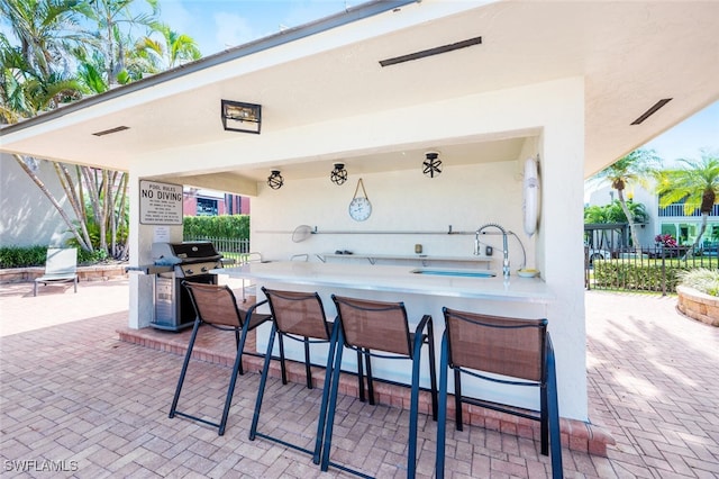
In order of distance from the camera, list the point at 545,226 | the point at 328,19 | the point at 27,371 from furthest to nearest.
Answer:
1. the point at 27,371
2. the point at 545,226
3. the point at 328,19

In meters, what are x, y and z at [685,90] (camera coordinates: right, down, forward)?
(2.55, -1.16, 2.44)

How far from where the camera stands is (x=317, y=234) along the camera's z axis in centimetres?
630

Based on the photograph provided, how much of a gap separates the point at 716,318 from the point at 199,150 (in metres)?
7.79

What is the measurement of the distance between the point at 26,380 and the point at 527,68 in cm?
537

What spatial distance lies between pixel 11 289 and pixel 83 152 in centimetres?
620

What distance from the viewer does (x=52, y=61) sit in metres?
8.64

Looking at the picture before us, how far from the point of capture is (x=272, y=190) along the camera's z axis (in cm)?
668

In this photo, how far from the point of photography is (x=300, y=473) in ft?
6.43

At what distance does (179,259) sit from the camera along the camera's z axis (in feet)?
14.1

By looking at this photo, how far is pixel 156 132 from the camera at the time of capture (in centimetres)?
337

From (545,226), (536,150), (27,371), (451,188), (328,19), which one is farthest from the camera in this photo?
(451,188)

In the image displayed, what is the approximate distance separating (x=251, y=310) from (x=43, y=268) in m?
9.75

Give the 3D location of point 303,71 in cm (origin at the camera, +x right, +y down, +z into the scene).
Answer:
(-38, -114, 212)

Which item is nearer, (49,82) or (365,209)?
(365,209)

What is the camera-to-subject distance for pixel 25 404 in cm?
278

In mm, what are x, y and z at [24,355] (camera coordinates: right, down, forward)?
(-4121, 1429, 3840)

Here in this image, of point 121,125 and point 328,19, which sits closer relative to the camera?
point 328,19

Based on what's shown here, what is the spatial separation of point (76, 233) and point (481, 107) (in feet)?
38.5

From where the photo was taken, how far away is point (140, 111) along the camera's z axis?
2.82 meters

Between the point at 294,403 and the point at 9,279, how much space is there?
405 inches

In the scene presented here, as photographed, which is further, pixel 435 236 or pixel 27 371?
pixel 435 236

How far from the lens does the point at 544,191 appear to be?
2.34 metres
